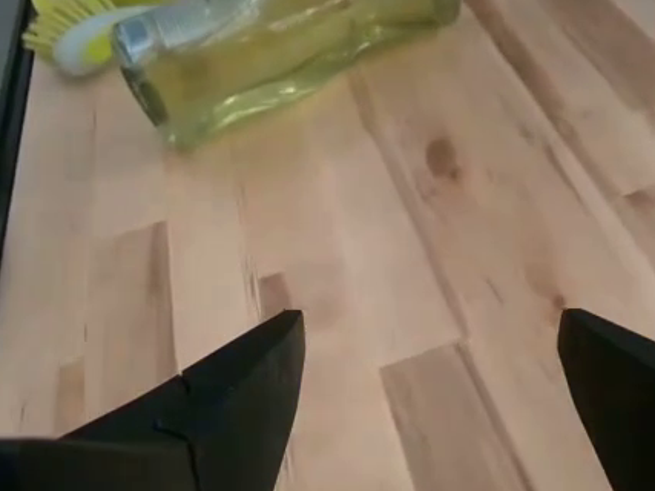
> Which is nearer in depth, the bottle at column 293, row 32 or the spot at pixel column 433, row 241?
spot at pixel column 433, row 241
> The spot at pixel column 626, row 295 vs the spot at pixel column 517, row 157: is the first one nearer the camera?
Yes.
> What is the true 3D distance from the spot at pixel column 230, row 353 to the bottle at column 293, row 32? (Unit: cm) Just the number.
25.4
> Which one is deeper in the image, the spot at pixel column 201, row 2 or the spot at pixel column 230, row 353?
spot at pixel column 201, row 2
